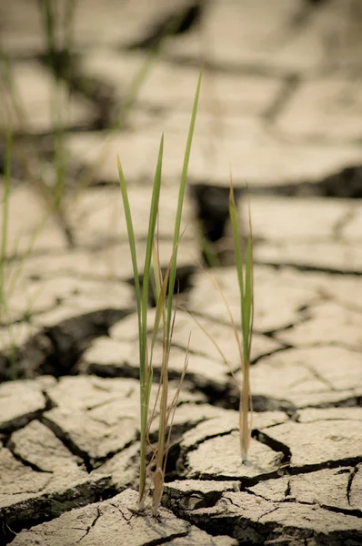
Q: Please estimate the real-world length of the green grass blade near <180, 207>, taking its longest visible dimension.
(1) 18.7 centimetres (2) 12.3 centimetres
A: (2) 12.3 centimetres
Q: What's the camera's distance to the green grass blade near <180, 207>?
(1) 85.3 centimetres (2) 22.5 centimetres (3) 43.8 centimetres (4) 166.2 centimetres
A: (3) 43.8 centimetres
